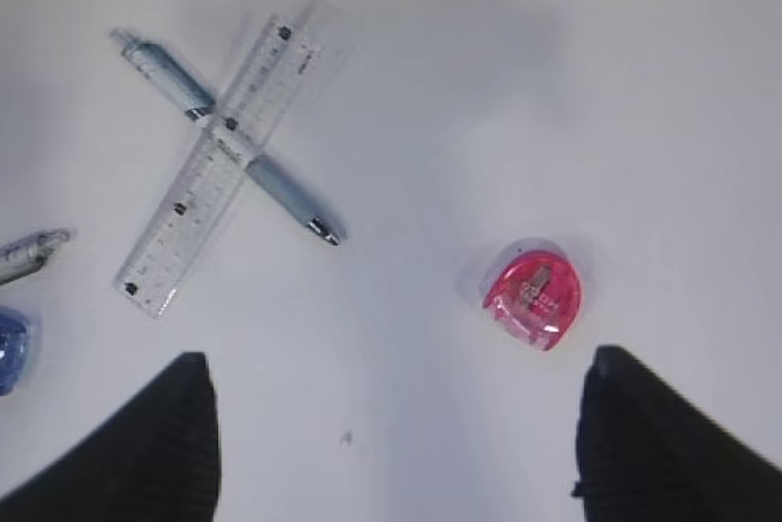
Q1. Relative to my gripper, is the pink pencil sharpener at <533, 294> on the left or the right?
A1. Right.

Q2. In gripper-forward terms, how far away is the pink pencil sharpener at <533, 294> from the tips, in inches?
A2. 7.5 in.

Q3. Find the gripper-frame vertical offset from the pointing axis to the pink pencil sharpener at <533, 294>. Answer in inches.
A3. Down: 4.0 in.

